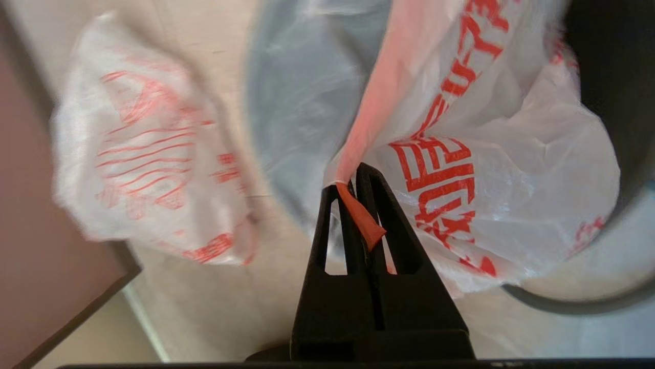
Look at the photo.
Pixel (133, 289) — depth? 31.9 inches
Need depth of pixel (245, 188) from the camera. 22.6 inches
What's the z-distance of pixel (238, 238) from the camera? 21.2 inches
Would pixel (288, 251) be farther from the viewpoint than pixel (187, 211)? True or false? True
